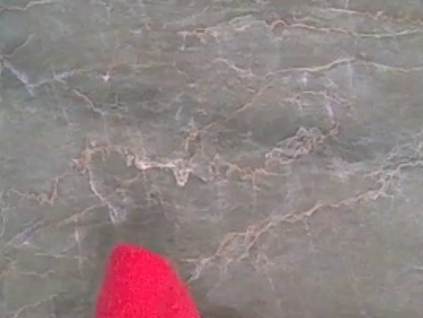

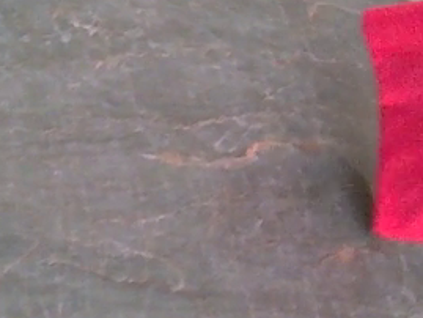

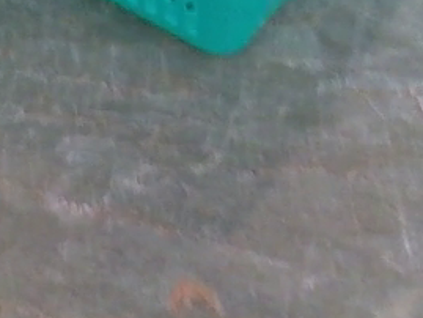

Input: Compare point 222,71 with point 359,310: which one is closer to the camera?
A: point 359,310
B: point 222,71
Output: A: point 359,310
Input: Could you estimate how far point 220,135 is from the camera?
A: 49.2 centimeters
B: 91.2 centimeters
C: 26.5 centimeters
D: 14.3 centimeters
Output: C: 26.5 centimeters
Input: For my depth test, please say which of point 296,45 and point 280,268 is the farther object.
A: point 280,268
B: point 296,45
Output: B: point 296,45
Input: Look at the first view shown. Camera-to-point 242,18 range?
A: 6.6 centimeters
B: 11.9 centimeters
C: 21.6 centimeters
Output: C: 21.6 centimeters
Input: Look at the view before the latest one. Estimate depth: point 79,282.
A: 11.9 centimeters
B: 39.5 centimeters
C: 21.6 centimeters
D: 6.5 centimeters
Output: B: 39.5 centimeters
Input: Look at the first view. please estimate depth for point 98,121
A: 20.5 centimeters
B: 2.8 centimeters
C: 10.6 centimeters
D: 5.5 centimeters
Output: A: 20.5 centimeters
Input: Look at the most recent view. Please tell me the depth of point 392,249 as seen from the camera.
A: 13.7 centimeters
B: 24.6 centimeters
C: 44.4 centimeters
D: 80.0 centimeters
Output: B: 24.6 centimeters
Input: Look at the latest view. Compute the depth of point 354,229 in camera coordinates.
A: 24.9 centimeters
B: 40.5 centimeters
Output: A: 24.9 centimeters
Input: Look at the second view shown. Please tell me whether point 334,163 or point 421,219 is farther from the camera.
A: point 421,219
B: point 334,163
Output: B: point 334,163
